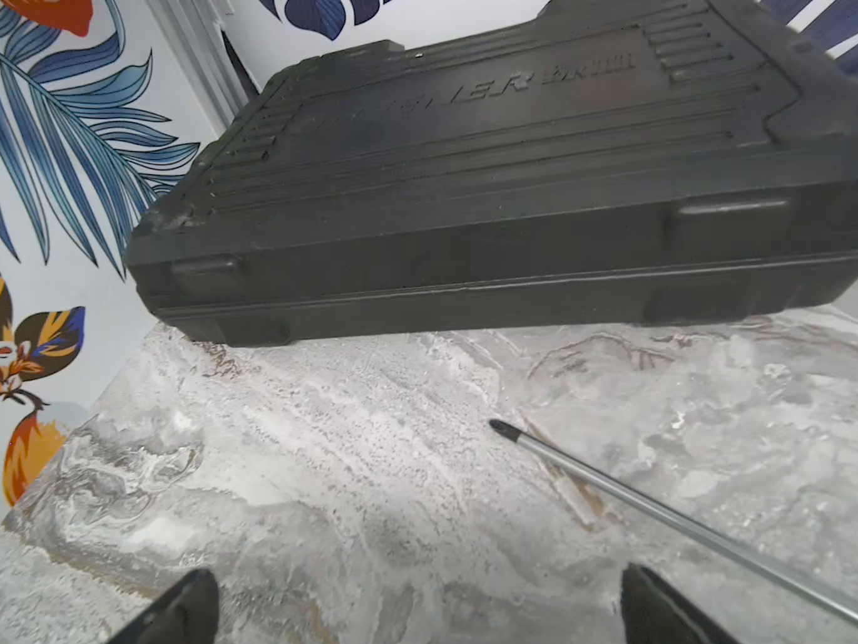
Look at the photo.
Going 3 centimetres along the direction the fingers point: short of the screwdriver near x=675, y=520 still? Yes.
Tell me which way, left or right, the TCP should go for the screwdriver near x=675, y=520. Right.
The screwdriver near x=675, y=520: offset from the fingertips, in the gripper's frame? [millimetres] 92 millimetres right; 31 millimetres down; 48 millimetres forward.
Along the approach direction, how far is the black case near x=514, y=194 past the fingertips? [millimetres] 124 millimetres.
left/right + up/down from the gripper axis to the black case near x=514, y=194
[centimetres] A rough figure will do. 4 centimetres right; 6 centimetres up.
